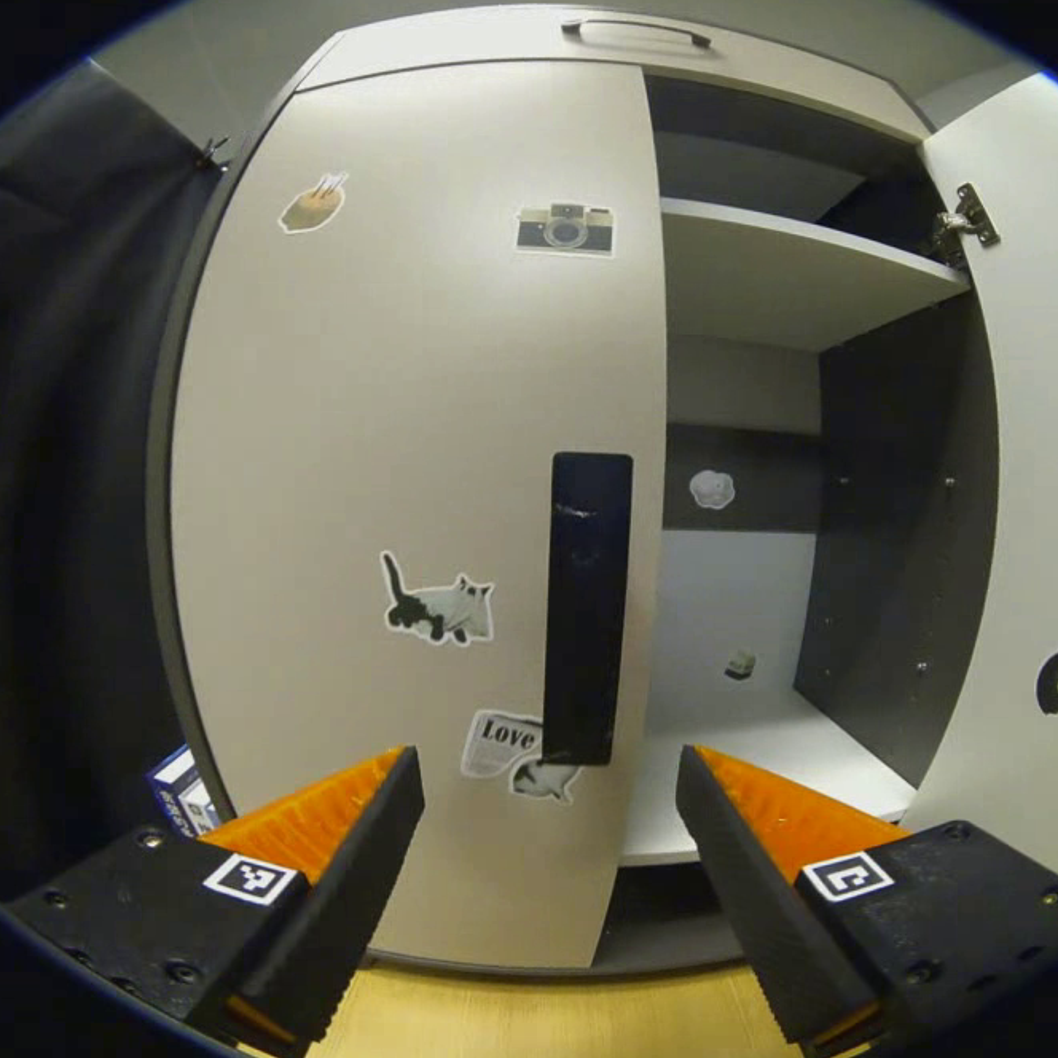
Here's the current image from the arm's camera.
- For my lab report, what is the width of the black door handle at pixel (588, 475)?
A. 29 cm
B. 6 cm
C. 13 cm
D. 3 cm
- D
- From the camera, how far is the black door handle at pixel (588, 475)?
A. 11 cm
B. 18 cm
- B
